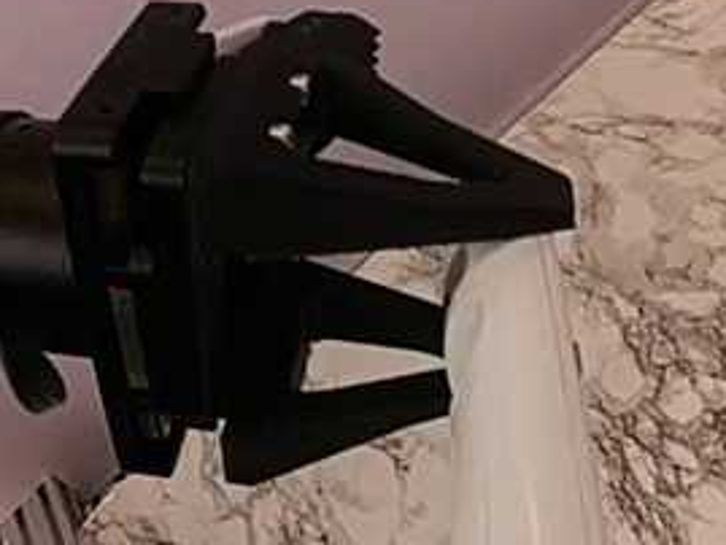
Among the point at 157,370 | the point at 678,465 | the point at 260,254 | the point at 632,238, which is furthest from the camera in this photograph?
the point at 632,238

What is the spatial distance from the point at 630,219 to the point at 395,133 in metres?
0.425

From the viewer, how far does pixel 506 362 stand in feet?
0.542

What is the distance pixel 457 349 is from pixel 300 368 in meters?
0.057

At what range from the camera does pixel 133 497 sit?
0.678 metres

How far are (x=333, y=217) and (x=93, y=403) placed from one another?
0.614 m

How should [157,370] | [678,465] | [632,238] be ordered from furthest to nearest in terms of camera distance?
[632,238] > [678,465] > [157,370]

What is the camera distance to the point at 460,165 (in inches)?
7.94

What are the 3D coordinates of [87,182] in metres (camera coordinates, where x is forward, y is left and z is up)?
(0.170, 0.052, 0.017)

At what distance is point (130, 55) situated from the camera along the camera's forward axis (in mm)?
189

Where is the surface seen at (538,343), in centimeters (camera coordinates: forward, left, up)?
(16.7, -3.2, -1.3)

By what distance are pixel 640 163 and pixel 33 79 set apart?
42.8 cm

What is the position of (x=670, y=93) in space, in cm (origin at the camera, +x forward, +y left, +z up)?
(65.6, -22.7, 13.4)

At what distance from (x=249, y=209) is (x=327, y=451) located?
7.3cm

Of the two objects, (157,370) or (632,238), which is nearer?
(157,370)

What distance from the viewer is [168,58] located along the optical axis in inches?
7.38

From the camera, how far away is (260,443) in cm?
21.3

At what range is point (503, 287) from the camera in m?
0.183

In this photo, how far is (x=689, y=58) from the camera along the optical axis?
2.208ft

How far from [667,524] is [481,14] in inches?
18.62

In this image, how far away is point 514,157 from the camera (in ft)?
0.663

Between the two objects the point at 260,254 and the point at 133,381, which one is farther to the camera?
the point at 133,381

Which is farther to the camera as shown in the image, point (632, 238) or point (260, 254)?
point (632, 238)
